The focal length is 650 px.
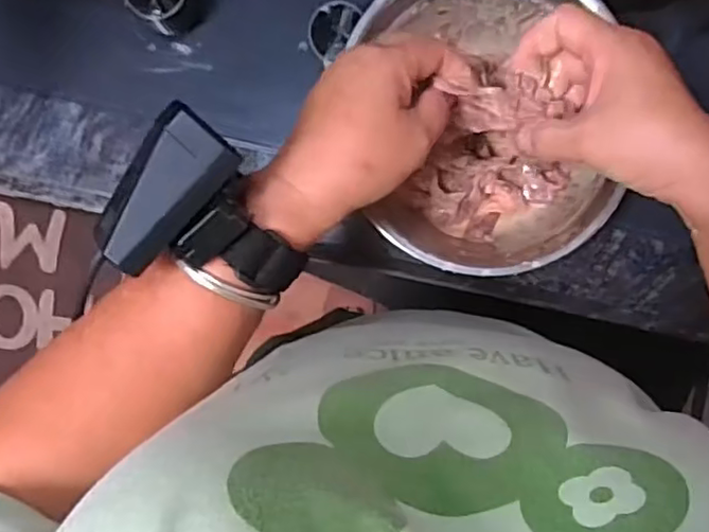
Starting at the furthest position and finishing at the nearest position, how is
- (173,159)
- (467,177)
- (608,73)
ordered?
(467,177), (608,73), (173,159)

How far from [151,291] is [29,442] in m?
0.080

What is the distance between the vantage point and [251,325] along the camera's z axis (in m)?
0.336

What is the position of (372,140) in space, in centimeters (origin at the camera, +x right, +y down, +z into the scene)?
(1.1, -5.6, 31.9)

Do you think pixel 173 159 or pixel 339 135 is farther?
pixel 339 135

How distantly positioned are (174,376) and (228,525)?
0.141m

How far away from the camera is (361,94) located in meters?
0.321

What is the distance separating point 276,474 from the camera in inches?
7.76

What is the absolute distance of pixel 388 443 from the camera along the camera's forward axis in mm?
235

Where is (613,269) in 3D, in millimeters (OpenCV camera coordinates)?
(194, 3, 469)

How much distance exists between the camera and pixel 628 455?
216 mm

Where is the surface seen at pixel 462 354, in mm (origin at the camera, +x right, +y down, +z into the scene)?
(53, 43, 305)

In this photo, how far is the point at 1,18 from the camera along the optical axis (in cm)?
50.5

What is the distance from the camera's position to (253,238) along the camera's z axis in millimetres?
312

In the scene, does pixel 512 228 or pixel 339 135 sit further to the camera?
pixel 512 228

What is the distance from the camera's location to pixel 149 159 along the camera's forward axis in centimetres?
28.7

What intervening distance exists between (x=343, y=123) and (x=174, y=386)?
14.4cm

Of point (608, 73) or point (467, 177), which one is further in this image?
point (467, 177)

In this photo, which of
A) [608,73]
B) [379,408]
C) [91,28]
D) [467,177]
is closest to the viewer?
[379,408]

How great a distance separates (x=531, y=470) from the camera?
0.726 feet

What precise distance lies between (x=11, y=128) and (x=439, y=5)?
0.308 m

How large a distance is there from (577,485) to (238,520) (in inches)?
4.46

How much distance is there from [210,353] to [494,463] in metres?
0.150
